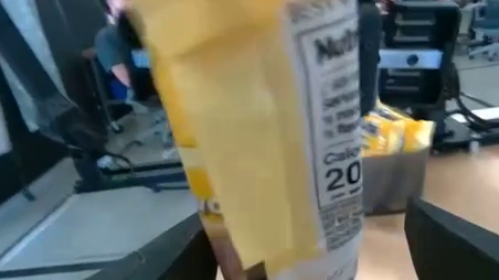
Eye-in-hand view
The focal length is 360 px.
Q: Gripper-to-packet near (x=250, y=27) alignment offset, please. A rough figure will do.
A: 1 cm left, 6 cm up
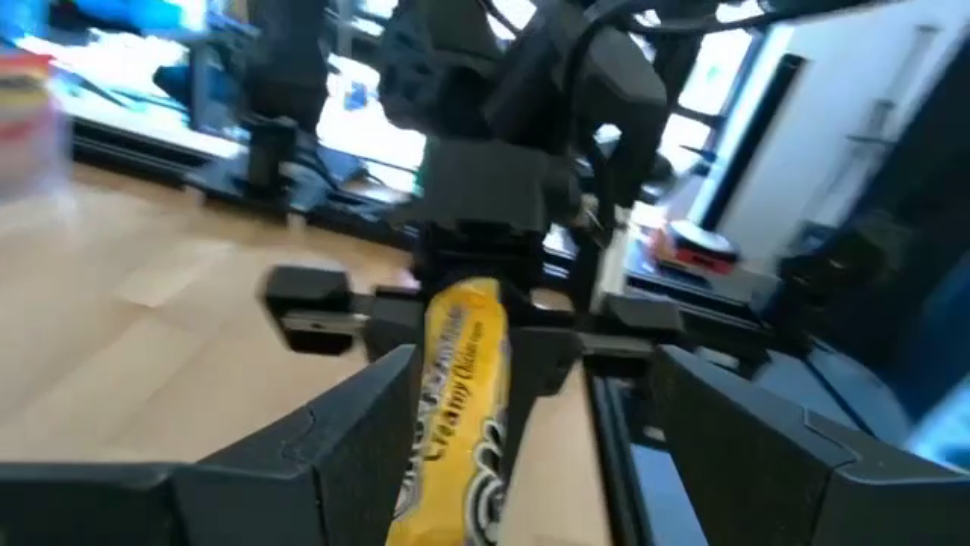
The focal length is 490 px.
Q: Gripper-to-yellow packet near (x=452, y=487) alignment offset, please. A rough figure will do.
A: 2 cm left, 4 cm down
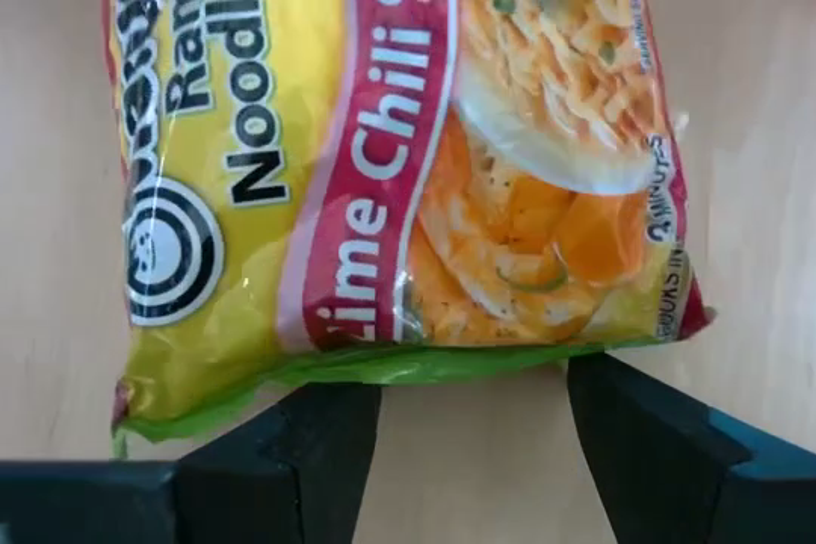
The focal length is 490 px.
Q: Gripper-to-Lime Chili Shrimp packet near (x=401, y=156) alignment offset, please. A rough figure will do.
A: 1 cm left, 5 cm up
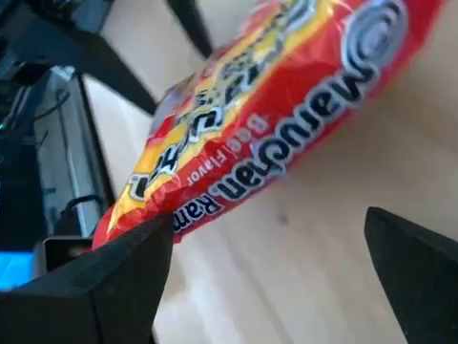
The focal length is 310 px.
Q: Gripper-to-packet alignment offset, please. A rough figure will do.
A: 1 cm right, 6 cm up
